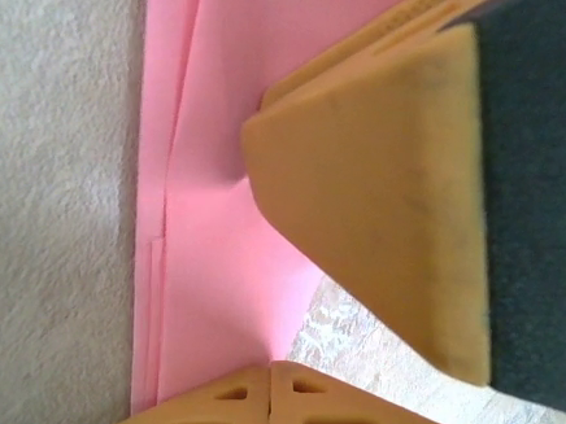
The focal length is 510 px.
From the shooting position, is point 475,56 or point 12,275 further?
point 12,275

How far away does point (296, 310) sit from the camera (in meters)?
0.096

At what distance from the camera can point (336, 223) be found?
2.28 inches

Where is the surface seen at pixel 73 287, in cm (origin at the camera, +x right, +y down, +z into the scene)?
(-2.9, 1.0, 6.8)

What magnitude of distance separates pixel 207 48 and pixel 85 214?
2.9cm

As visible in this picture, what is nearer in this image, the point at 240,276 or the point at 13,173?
the point at 13,173

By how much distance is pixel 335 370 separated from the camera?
0.111 m

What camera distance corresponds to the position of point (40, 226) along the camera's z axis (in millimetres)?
63

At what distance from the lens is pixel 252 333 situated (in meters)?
0.090

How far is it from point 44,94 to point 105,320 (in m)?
0.033

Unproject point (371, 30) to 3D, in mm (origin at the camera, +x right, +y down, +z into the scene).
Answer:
(13, -26, 72)

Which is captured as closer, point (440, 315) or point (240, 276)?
point (440, 315)

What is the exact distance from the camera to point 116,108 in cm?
6.5

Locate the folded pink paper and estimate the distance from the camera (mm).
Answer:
[243,49], 76 mm

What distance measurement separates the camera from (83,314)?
0.070 metres

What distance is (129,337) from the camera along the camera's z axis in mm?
75

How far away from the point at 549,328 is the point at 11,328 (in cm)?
6.2
